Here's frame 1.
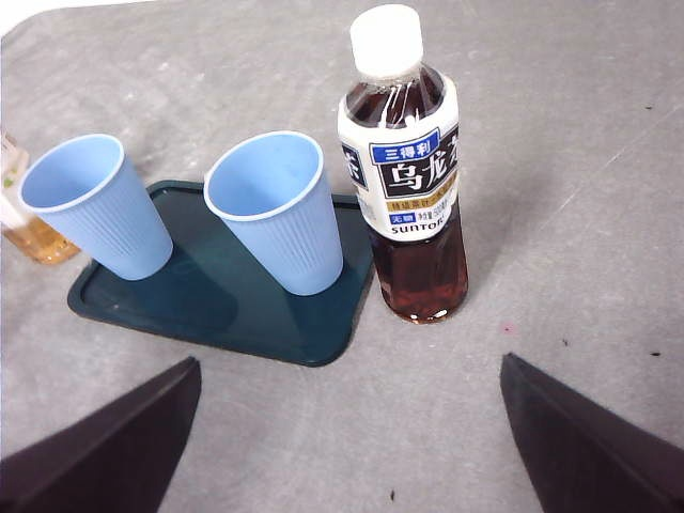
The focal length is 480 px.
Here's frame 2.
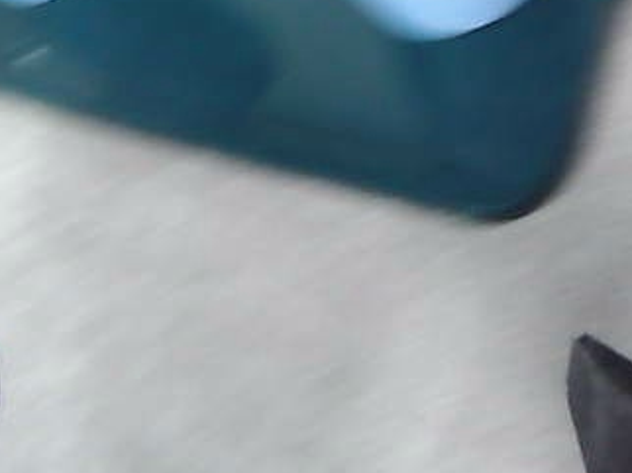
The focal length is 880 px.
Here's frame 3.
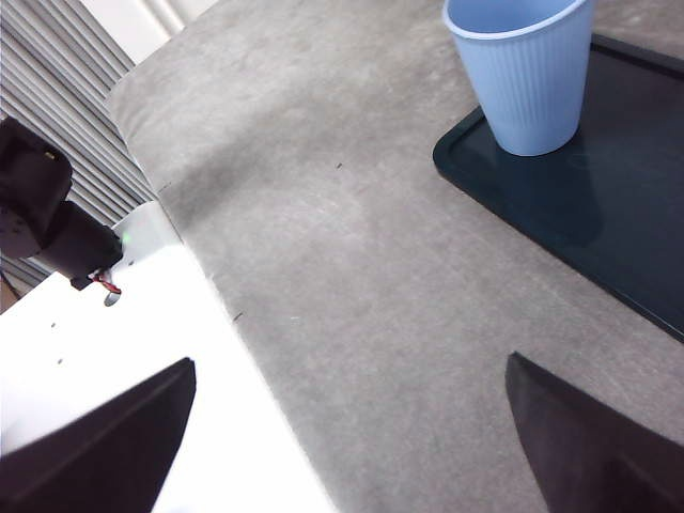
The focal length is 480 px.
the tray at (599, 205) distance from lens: 300 millimetres
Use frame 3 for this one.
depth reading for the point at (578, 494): 91 millimetres
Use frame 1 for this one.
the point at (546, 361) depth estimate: 317 millimetres
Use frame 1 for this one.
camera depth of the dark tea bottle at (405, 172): 235 millimetres
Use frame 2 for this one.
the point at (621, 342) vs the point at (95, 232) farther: the point at (95, 232)
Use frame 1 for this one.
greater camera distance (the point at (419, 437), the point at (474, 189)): the point at (474, 189)
